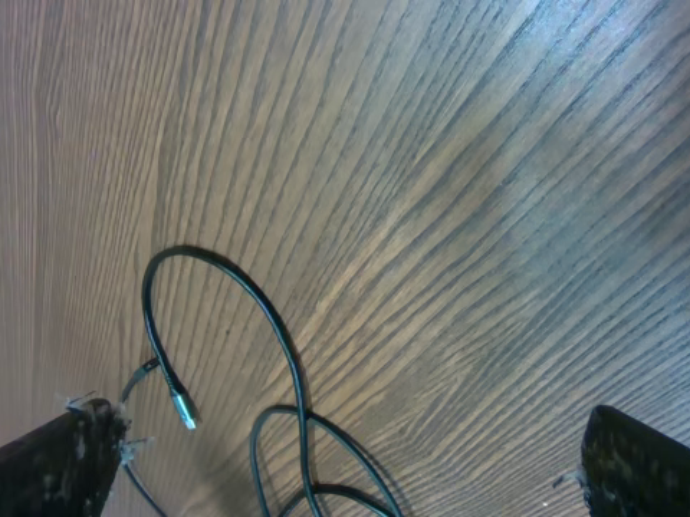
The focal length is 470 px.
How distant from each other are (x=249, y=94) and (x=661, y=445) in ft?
0.627

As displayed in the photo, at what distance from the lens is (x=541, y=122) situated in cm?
15.0

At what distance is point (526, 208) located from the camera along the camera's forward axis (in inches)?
6.42

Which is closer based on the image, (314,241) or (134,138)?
(314,241)

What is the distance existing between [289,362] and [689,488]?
0.694 feet

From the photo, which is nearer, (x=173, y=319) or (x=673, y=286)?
(x=673, y=286)

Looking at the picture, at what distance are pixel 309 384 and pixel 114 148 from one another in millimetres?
175

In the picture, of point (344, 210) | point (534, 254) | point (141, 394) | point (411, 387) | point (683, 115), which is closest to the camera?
point (683, 115)

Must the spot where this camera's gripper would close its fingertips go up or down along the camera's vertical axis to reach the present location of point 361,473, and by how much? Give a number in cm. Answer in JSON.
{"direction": "down", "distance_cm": 9.1}

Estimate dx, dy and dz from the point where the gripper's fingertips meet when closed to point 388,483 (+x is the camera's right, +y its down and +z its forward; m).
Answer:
(0.022, 0.093, 0.169)

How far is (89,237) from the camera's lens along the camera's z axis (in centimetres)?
32.2

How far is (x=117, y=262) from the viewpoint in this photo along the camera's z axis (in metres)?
0.316

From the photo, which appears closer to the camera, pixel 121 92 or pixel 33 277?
pixel 121 92

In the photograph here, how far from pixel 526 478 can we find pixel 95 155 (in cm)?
29.3

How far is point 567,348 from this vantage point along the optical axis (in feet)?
0.578

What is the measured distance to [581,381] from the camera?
17.8cm

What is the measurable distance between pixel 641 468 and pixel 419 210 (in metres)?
0.124

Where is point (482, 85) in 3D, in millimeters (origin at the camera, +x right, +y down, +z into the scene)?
(46, -58, 154)

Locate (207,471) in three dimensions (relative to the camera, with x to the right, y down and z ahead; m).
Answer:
(-0.109, 0.170, 0.373)

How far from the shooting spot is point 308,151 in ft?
0.661

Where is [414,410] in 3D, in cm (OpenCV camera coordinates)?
(3.5, 7.5, 23.0)

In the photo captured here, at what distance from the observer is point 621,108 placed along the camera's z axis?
0.448ft

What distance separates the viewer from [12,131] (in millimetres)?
320

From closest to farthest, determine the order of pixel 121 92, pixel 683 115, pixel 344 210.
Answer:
1. pixel 683 115
2. pixel 344 210
3. pixel 121 92

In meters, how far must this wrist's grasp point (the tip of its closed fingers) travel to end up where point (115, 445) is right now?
0.047

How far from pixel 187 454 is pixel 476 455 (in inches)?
9.99

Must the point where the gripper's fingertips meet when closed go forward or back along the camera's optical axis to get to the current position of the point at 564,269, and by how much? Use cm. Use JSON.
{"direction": "forward", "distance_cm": 7.0}
